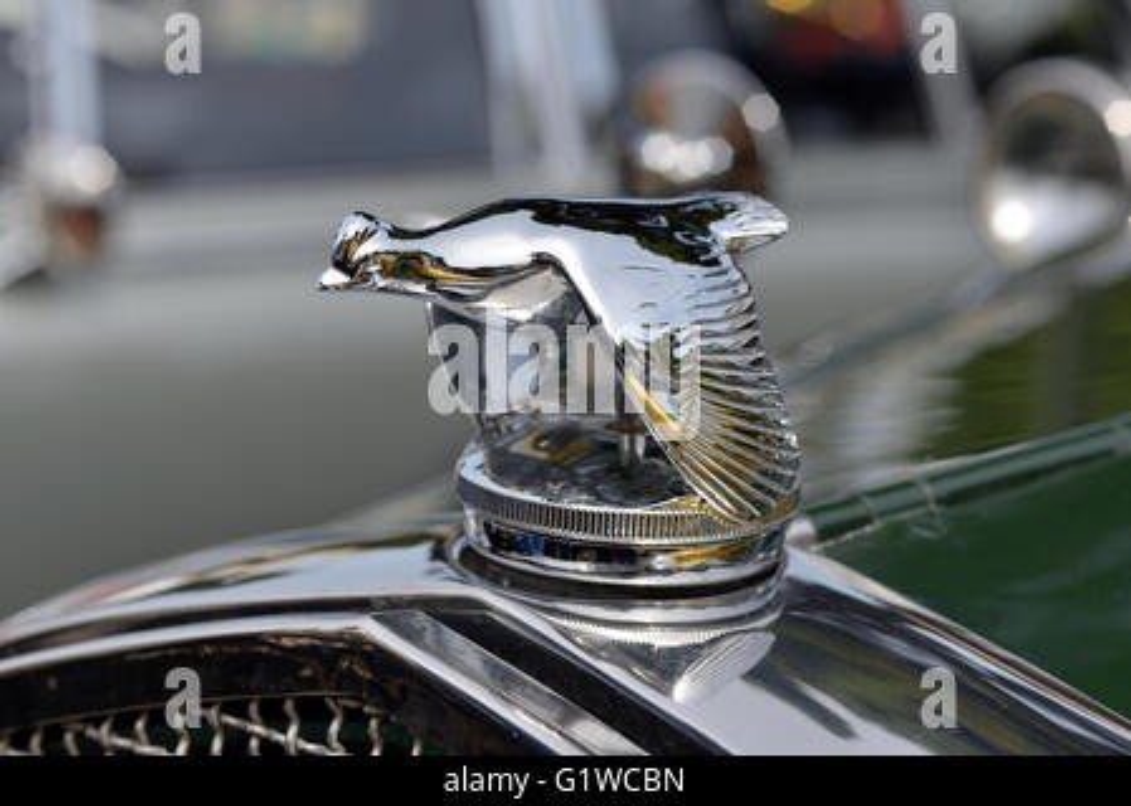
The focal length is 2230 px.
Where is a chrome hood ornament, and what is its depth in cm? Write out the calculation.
Position in the image: (613, 426)
Opposite edges: (462, 220), (769, 562)
Span in the image = sqrt((769 - 462)^2 + (562 - 220)^2) = 460 px
Real span ≈ 10.3 cm
Distance from the camera = focal length * real span / span in the image = 2230 * 10.3 / 460 = 49.9 cm
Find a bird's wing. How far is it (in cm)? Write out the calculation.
Position in the image: (701, 348)
Opposite edges: (661, 207), (746, 520)
Span in the image = sqrt((746 - 661)^2 + (520 - 207)^2) = 324 px
Real span ≈ 7.1 cm
Distance from the camera = focal length * real span / span in the image = 2230 * 7.1 / 324 = 48.9 cm
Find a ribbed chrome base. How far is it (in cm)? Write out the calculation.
Position in the image: (608, 537)
Opposite edges: (467, 515), (777, 562)
Span in the image = sqrt((777 - 467)^2 + (562 - 515)^2) = 314 px
Real span ≈ 7.2 cm
Distance from the camera = focal length * real span / span in the image = 2230 * 7.2 / 314 = 51.1 cm
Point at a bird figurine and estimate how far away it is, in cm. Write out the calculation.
Position in the image: (623, 308)
Opposite edges: (356, 212), (794, 439)
Span in the image = sqrt((794 - 356)^2 + (439 - 212)^2) = 493 px
Real span ≈ 10.9 cm
Distance from the camera = focal length * real span / span in the image = 2230 * 10.9 / 493 = 49.3 cm
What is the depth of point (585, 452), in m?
0.533
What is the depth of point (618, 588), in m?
0.512
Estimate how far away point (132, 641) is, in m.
0.558
